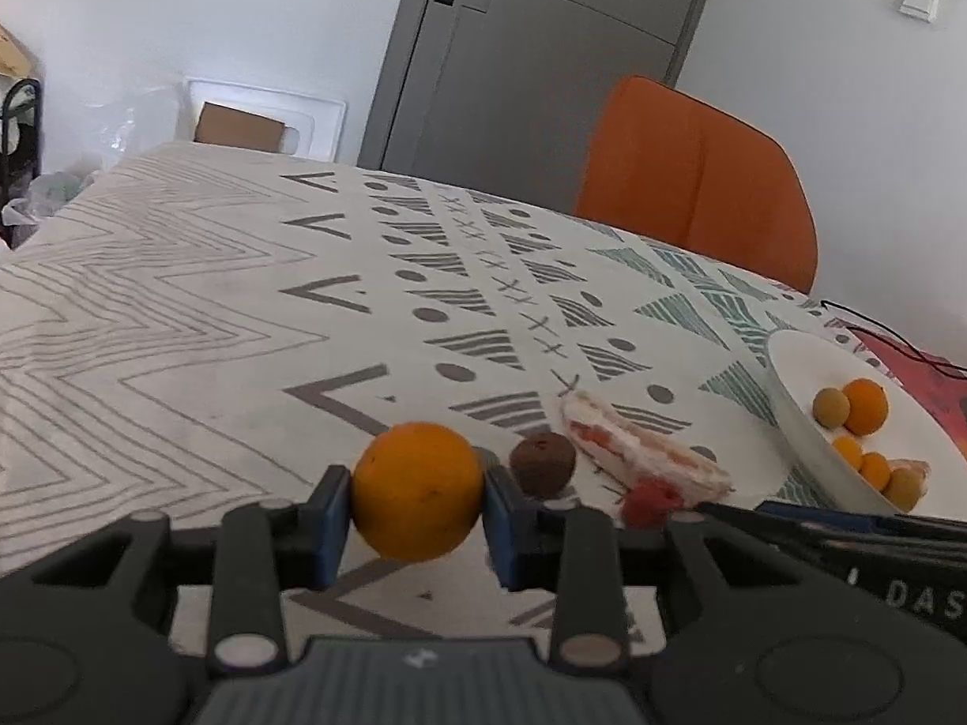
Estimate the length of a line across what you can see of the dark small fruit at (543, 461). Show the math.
True span ≈ 2.4 cm
Endpoints: (528, 437), (562, 490)
Apparent span = √((562 - 528)² + (490 - 437)²) = 63 px
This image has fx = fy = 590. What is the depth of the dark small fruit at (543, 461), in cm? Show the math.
Depth = focal length · true span / apparent span = 590 · 2.4 / 63 = 22.5 cm
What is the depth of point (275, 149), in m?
1.564
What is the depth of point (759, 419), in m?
0.309
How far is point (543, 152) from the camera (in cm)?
171.0
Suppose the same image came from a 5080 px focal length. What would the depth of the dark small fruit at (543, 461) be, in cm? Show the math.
Depth = focal length · true span / apparent span = 5080 · 2.4 / 63 = 193.5 cm
